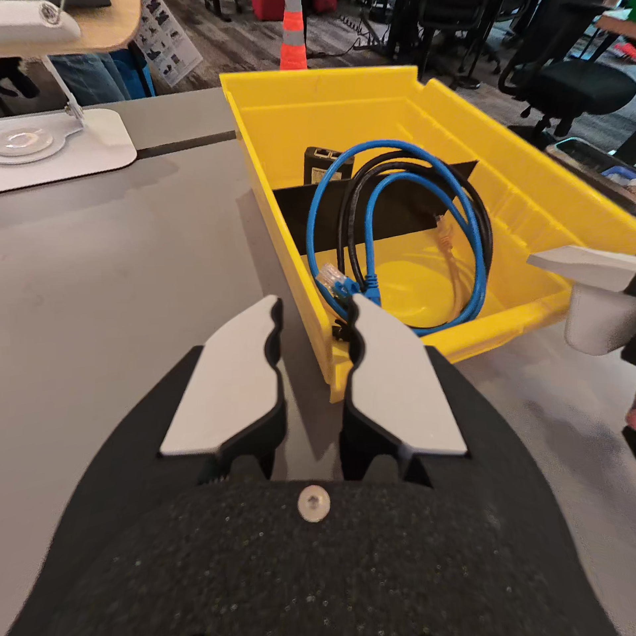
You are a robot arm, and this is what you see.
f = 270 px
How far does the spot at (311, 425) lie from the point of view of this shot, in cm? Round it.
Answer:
19 cm
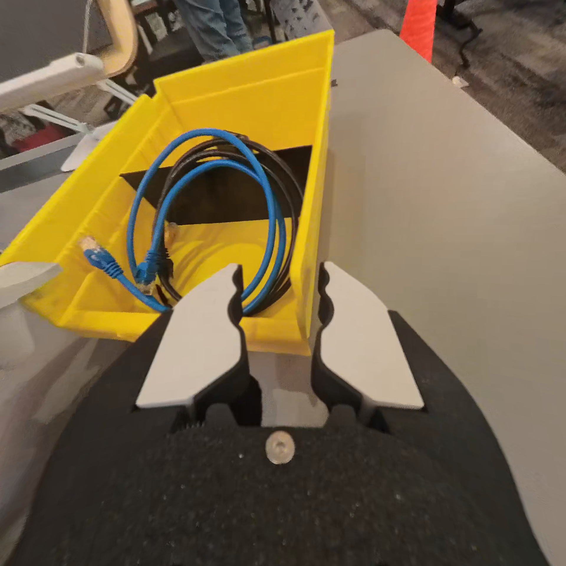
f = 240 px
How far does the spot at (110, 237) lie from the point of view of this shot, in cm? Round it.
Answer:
22 cm
